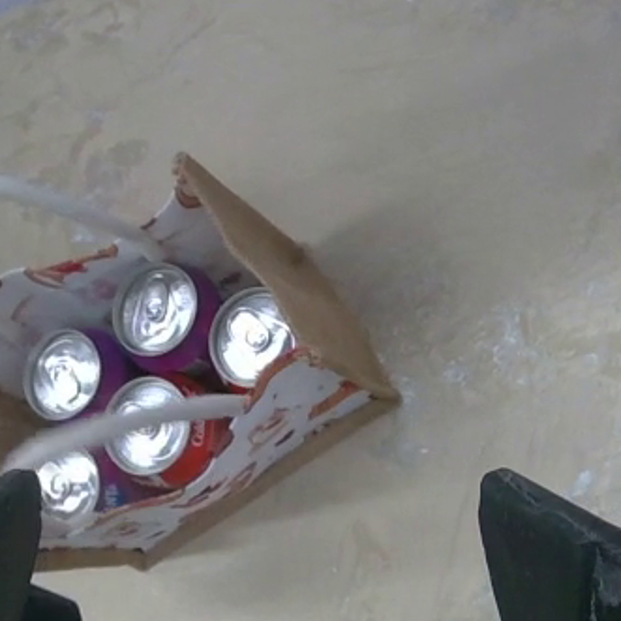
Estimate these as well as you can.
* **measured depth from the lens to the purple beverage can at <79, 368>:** 0.429 meters
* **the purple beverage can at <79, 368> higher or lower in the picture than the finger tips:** higher
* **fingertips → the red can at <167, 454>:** 0.254 meters
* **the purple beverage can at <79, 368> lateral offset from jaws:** 0.107 meters to the left
